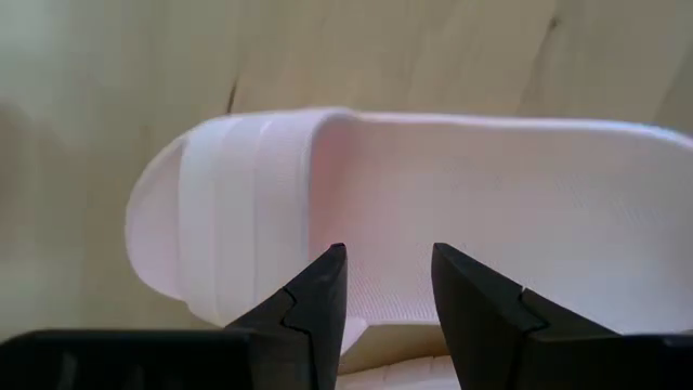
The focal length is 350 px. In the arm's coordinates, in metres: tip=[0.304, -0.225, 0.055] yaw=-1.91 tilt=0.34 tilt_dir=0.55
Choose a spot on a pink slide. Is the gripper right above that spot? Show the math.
Pink slide: pixel (557, 195)
Spot straight below the gripper: (405, 221)
Error right in the picture ≈ 0.064 m
Error up in the picture ≈ 0.014 m
Picture right, in the arm's axes = (cos(yaw), sin(yaw)) = (cos(-1.91), sin(-1.91)) = (-0.333, -0.943)
Picture up, in the arm's axes = (-sin(yaw), cos(yaw)) = (0.943, -0.333)
Move = error right * picture right + error up * picture up = 0.064 * (-0.333, -0.943) + 0.014 * (0.943, -0.333) = (-0.008, -0.065) m
Goal = tip + move = (0.304, -0.225) + (-0.008, -0.065) = (0.296, -0.290) m
Distance to move = sqrt((-0.008)^2 + (-0.065)^2) = 0.065 m
Lined up (within 0.02 m)? 0.065 >= 0.02, so no
